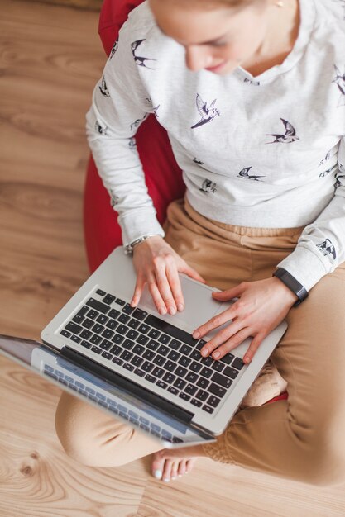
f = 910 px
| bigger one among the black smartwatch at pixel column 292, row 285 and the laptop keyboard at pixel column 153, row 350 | The laptop keyboard. |
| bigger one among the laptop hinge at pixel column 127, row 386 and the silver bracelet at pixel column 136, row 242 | The laptop hinge. |
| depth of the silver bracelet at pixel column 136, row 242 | 1.51 meters. |
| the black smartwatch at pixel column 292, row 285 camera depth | 1.40 meters. |
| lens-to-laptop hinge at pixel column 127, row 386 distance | 1.38 meters. |
